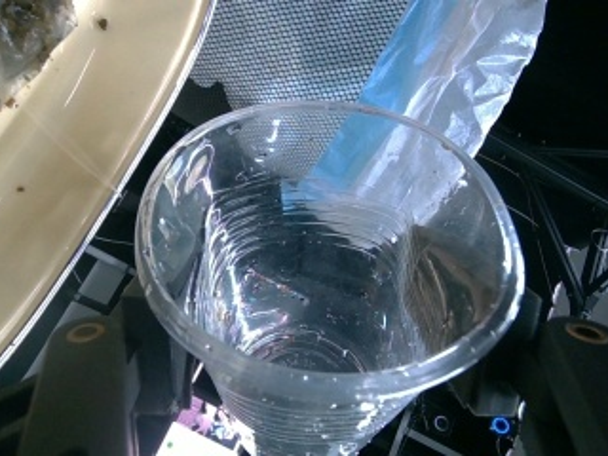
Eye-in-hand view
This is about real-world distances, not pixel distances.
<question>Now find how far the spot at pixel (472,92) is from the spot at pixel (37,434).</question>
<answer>29.0 centimetres.</answer>
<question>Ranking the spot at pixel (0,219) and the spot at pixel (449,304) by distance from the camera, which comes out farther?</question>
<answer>The spot at pixel (0,219).</answer>
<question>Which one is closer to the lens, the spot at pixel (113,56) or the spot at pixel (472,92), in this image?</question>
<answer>The spot at pixel (113,56).</answer>
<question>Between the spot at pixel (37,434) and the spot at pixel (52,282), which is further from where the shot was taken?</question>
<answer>The spot at pixel (52,282).</answer>
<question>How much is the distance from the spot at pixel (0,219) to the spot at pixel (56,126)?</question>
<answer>3.5 centimetres.</answer>
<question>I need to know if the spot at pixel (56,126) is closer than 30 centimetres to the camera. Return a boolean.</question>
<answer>True</answer>
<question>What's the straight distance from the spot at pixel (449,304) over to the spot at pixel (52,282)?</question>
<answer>12.1 centimetres.</answer>
